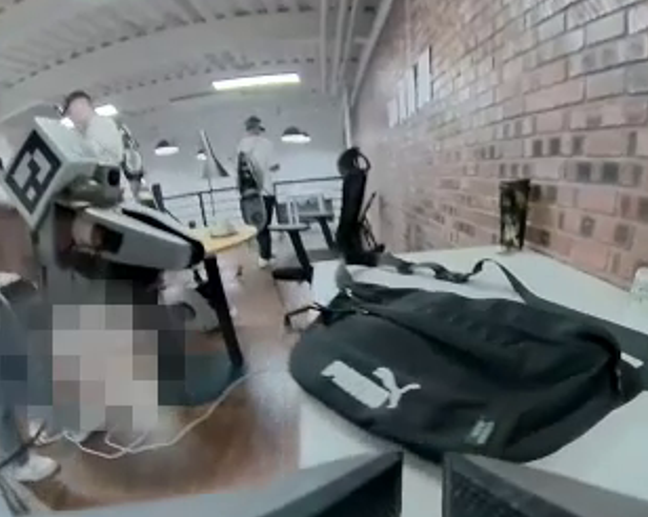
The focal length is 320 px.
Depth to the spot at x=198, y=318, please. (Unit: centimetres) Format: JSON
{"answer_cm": 234}

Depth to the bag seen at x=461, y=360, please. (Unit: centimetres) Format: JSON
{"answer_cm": 28}

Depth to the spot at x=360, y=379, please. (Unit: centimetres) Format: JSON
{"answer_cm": 30}

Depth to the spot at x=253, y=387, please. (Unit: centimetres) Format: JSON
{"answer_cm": 164}

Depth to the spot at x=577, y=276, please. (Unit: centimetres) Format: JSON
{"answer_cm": 54}

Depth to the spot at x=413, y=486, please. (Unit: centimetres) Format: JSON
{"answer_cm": 20}

